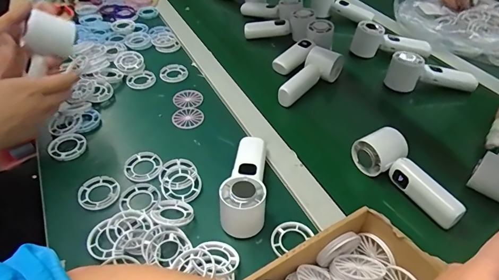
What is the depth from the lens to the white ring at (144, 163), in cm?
51.4
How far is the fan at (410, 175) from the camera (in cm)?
48.4
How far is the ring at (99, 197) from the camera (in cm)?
48.0
